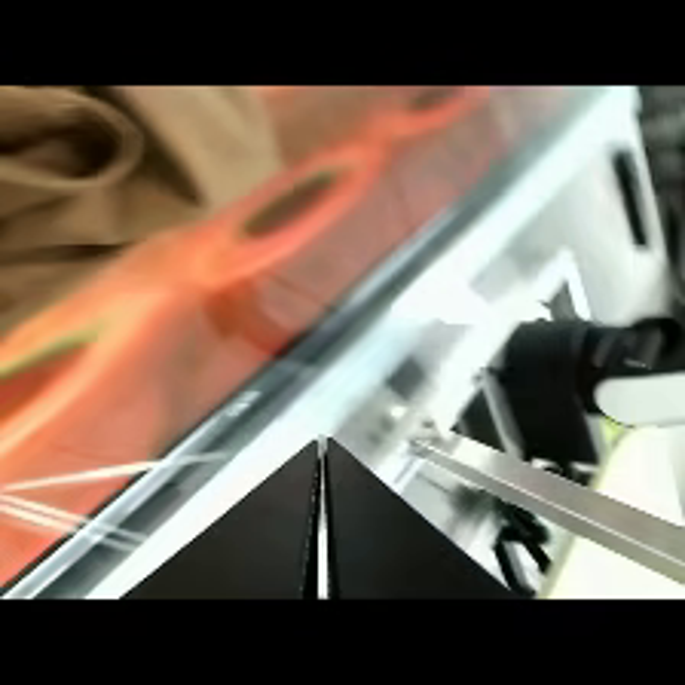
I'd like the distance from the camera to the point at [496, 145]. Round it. 75cm
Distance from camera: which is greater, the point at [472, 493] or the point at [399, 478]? the point at [472, 493]
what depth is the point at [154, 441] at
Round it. 45cm
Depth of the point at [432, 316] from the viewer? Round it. 65cm
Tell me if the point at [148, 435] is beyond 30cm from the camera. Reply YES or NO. YES
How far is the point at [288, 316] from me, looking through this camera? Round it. 54cm
